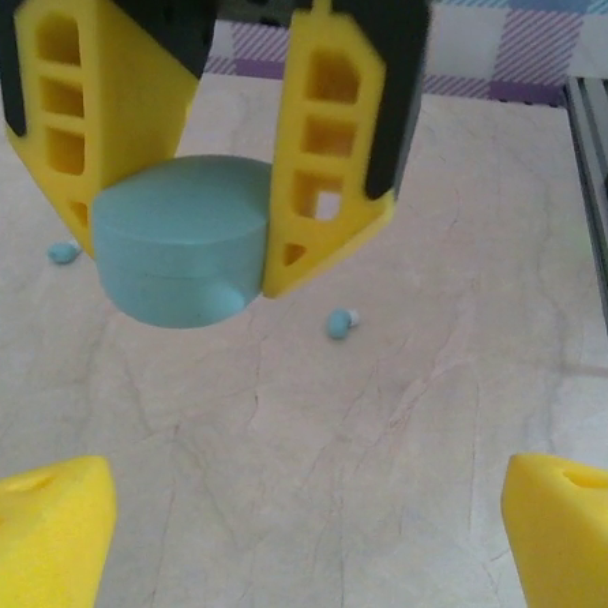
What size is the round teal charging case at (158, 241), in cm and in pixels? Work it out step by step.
Actual size ≈ 3.6 cm
Edges: (94, 241), (266, 241)
Apparent size = 266 − 94 = 172 px
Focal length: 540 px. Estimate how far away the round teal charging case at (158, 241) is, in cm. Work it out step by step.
Distance = focal length × actual size ÷ apparent size = 540 × 3.6 ÷ 172 = 11.3 cm
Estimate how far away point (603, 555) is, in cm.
5.9
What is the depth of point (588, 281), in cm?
42.6
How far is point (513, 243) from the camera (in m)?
0.458
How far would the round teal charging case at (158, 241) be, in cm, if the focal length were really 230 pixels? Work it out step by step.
Distance = focal length × actual size ÷ apparent size = 230 × 3.6 ÷ 172 = 4.8 cm
